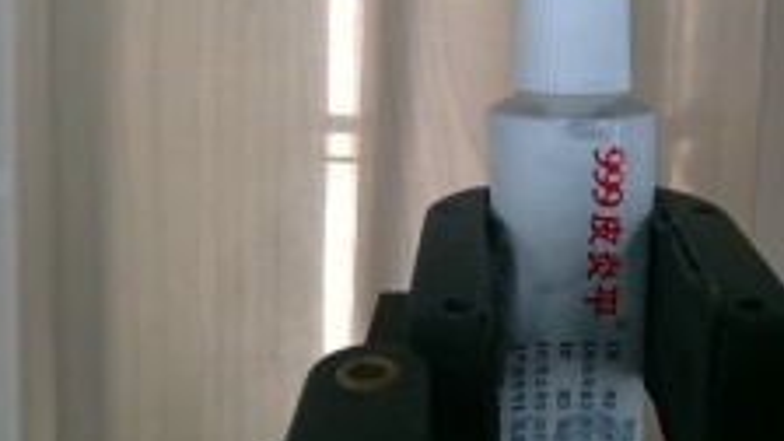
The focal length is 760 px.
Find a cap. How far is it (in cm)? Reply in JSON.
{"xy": [575, 15], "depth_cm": 8.9}
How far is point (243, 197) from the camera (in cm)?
19.0
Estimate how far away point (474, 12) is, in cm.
18.7
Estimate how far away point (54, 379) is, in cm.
19.3
